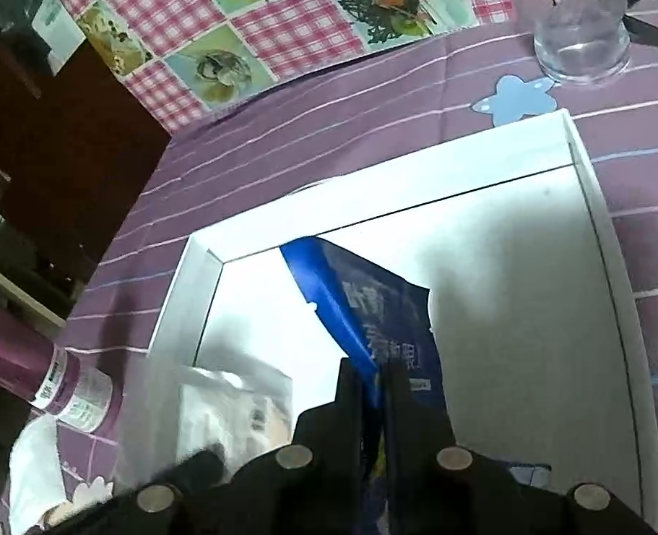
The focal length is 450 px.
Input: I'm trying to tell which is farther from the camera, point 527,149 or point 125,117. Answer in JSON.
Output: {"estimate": "point 125,117"}
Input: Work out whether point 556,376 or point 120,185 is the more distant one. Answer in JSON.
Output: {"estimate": "point 120,185"}
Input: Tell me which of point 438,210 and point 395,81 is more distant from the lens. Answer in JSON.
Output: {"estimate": "point 395,81"}
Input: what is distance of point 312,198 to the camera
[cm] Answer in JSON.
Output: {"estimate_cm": 27.5}
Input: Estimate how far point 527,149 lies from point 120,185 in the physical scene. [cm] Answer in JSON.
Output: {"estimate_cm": 82.2}
